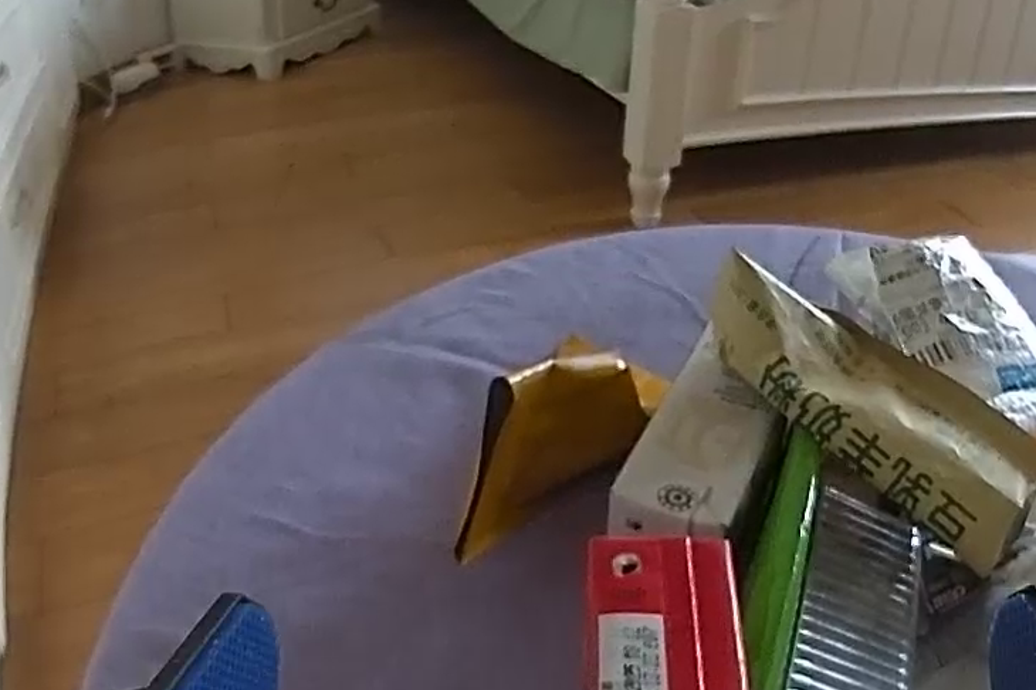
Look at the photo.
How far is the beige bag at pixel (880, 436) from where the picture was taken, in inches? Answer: 10.3 in or so.
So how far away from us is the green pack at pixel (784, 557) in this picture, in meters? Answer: Depth: 0.244 m.
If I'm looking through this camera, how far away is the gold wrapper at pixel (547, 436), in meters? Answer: 0.295 m, roughly.
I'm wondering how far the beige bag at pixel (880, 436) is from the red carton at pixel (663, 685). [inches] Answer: I'd say 4.8 in.
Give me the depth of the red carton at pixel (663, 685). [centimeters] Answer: 17.1 cm from the camera.
